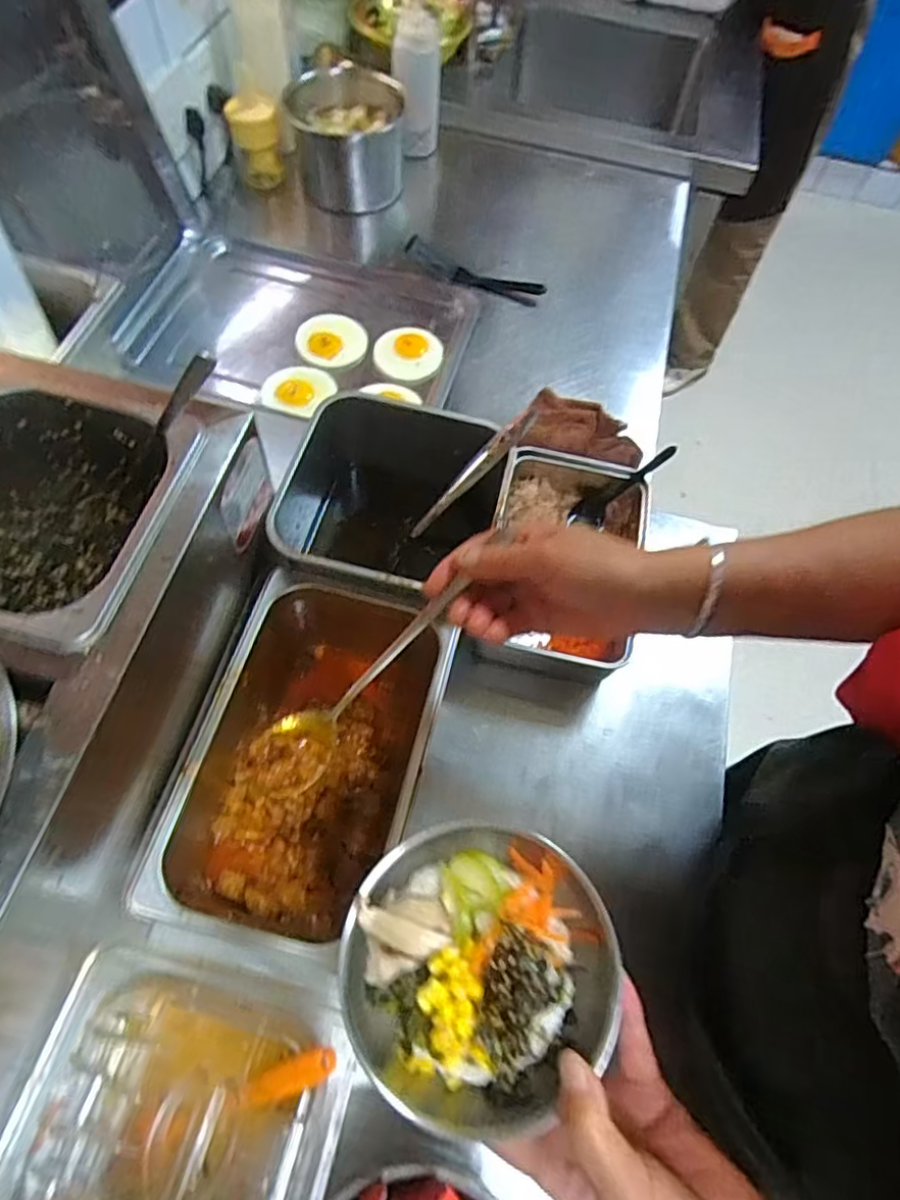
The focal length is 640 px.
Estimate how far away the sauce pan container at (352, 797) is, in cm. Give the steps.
Opposite edges: (380, 598), (238, 924)
Physical size ≈ 27.6 cm
Apparent size = sqrt((380 - 238)^2 + (924 - 598)^2) = 356 px
Depth = focal length * physical size / apparent size = 640 * 27.6 / 356 = 49.6 cm
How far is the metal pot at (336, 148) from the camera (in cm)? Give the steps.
Opposite edges: (343, 61), (343, 215)
Physical size ≈ 22.6 cm
Apparent size = 215 - 61 = 154 px
Depth = focal length * physical size / apparent size = 640 * 22.6 / 154 = 93.9 cm
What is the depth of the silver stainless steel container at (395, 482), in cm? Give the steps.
Opposite edges: (288, 470), (493, 521)
Physical size ≈ 19.0 cm
Apparent size = sqrt((493 - 288)^2 + (521 - 470)^2) = 211 px
Depth = focal length * physical size / apparent size = 640 * 19.0 / 211 = 57.6 cm
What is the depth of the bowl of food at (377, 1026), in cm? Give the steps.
Opposite edges: (475, 820), (477, 1142)
Physical size ≈ 16.8 cm
Apparent size = sqrt((477 - 475)^2 + (1142 - 820)^2) = 322 px
Depth = focal length * physical size / apparent size = 640 * 16.8 / 322 = 33.4 cm
